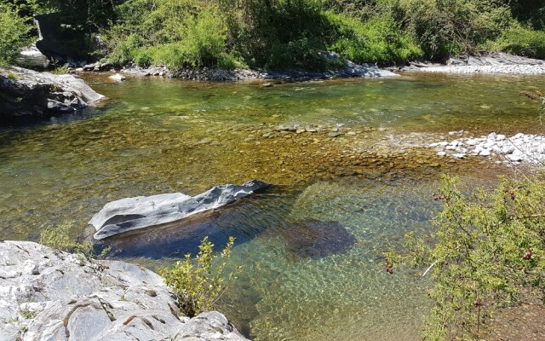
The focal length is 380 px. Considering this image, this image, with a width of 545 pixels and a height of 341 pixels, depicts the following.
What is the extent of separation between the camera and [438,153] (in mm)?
10828

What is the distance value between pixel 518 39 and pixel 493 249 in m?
33.1

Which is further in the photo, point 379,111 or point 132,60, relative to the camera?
point 132,60

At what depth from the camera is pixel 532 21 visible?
109 feet

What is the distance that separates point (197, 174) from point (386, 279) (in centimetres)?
564

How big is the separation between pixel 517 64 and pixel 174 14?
2555cm

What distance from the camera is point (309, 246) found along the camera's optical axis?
6684 millimetres

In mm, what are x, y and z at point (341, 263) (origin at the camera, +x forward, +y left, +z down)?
(6168, -1101, 1498)

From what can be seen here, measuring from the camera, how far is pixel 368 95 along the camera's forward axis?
18.8 m

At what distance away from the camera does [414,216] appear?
7488 millimetres

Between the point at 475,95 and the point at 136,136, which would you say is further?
the point at 475,95

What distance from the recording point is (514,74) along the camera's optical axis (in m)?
24.4

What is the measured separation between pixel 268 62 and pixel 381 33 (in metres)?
10.0

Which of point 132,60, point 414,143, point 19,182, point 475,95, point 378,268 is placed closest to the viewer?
point 378,268

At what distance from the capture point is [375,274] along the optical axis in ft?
19.3

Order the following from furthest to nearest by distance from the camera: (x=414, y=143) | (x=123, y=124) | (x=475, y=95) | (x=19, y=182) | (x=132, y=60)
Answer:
1. (x=132, y=60)
2. (x=475, y=95)
3. (x=123, y=124)
4. (x=414, y=143)
5. (x=19, y=182)

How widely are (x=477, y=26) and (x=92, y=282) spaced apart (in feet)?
110

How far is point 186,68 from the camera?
25844mm

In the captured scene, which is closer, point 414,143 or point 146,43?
point 414,143

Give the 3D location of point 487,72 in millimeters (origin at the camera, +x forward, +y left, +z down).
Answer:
(25609, -14340, -6503)

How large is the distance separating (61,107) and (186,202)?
11878 millimetres

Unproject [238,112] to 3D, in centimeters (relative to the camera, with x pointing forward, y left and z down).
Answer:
(1614, 145, -245)

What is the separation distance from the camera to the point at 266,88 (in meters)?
21.5
